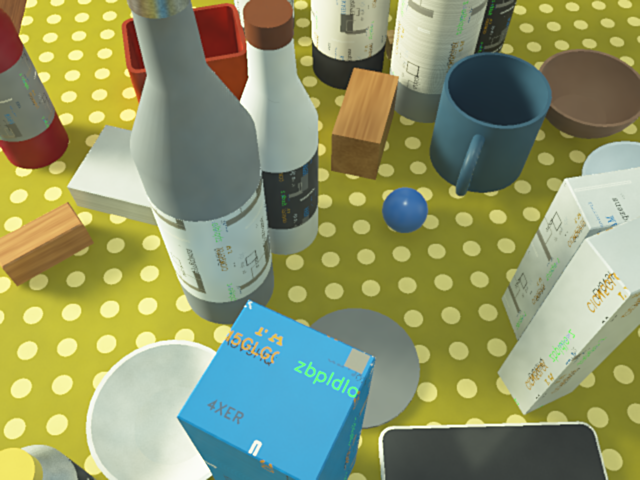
1. Relative to the camera, is the box near x=578, y=319 farther off than the block near x=43, y=244? Answer yes or no.
no
2. Which one's further back, pixel x=138, y=19 or the bowl near x=591, y=93? Answer in a sentence.
When pixel x=138, y=19 and the bowl near x=591, y=93 are compared by camera distance, the farther is the bowl near x=591, y=93.
3. Need the farther of pixel x=548, y=395 and pixel x=54, y=85 from the camera. Answer in a sentence.
Out of pixel x=548, y=395 and pixel x=54, y=85, the one further from the camera is pixel x=54, y=85.
